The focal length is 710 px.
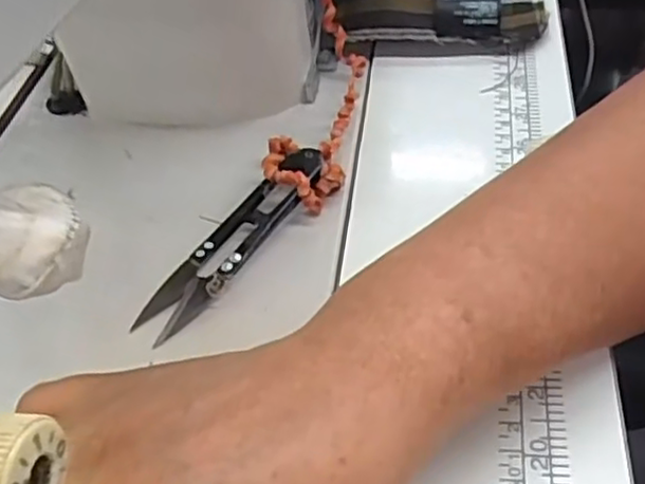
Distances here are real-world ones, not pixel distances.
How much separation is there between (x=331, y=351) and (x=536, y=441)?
8.5cm

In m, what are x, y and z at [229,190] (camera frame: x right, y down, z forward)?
(-0.041, -0.024, 0.335)

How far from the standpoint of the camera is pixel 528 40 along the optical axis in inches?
14.61

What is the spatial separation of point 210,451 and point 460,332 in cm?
7.3

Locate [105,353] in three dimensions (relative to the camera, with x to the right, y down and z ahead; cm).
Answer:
(-8.0, 4.1, 28.9)

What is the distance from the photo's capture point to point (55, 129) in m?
0.378

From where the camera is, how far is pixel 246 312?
0.955 feet

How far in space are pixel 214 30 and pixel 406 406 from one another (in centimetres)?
20.7

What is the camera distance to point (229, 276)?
29.5cm

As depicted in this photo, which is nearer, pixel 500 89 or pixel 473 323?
pixel 473 323

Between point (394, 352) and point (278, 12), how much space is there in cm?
19.5

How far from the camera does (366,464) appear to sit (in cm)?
19.0

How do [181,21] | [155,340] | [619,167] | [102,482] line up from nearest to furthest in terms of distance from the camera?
[102,482] < [619,167] < [155,340] < [181,21]

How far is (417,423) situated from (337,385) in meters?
0.024

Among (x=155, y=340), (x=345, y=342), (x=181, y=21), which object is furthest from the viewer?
(x=181, y=21)

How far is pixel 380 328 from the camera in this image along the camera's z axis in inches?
8.18

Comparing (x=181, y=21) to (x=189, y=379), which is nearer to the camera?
(x=189, y=379)

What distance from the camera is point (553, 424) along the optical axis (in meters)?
0.240

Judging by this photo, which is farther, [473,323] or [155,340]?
[155,340]

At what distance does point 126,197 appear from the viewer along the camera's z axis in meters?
0.340

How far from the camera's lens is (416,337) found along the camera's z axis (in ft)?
0.666

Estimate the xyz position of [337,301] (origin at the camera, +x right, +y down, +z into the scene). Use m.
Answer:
(0.006, 0.019, 0.226)

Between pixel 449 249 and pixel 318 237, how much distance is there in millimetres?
99
